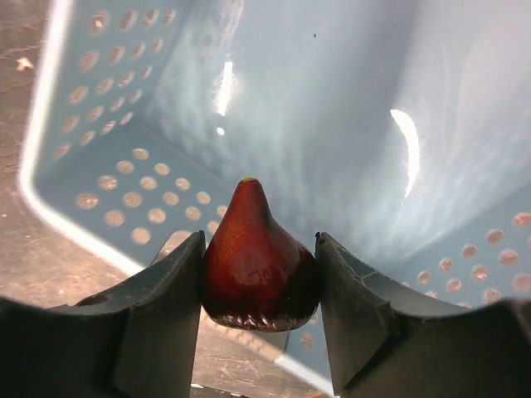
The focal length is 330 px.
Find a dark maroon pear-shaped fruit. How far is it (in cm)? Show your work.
Pixel: (259, 261)
Edges: (259, 330), (266, 200)
Span in the image = √((266 − 259)² + (330 − 200)²) = 130 px
Real span ≈ 4.8 cm
Distance from the camera = focal length × real span / span in the image = 330 × 4.8 / 130 = 12.2 cm
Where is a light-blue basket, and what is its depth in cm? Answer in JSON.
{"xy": [331, 99], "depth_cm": 17.1}
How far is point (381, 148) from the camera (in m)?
0.179
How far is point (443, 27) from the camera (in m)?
0.143
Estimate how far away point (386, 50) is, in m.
0.152
